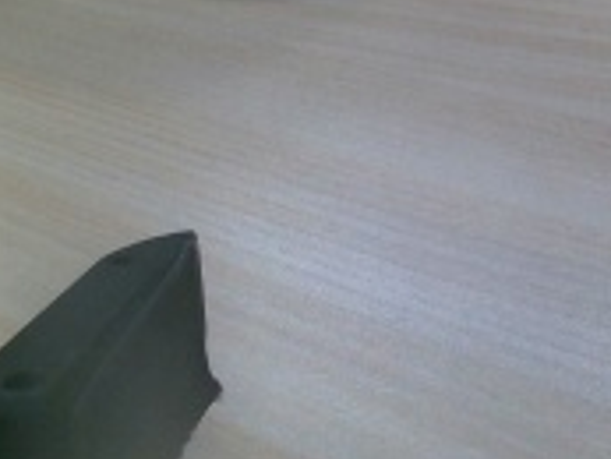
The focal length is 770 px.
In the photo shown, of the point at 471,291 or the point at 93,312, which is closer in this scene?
the point at 93,312

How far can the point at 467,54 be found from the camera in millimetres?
159

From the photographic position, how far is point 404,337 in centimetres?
14.0

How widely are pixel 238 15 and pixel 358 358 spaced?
9.0 cm

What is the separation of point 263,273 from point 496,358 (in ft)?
0.164

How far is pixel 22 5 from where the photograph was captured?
0.214m

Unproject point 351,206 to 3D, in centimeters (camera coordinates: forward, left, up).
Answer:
(15.5, -1.0, 0.5)

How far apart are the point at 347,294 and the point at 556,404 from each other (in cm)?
4.4

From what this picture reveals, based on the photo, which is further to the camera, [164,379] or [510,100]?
[510,100]

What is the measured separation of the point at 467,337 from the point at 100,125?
10.2 centimetres

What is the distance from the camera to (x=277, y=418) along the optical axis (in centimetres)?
14.3

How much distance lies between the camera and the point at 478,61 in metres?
0.158

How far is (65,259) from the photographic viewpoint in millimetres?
175

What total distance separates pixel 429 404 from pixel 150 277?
0.209ft

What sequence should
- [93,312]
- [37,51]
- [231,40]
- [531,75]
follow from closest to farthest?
[93,312]
[531,75]
[231,40]
[37,51]

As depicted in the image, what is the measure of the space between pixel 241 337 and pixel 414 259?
3.7 cm

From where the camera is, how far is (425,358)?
137 millimetres

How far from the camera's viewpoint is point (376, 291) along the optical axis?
0.146 m

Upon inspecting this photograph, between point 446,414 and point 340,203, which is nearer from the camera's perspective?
point 446,414

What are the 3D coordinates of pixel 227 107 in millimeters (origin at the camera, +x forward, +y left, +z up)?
(176, 17, 27)

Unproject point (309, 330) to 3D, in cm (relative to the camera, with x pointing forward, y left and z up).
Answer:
(14.8, -0.1, -1.9)

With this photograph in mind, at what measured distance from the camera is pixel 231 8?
0.617ft

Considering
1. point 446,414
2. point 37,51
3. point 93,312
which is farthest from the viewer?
point 37,51
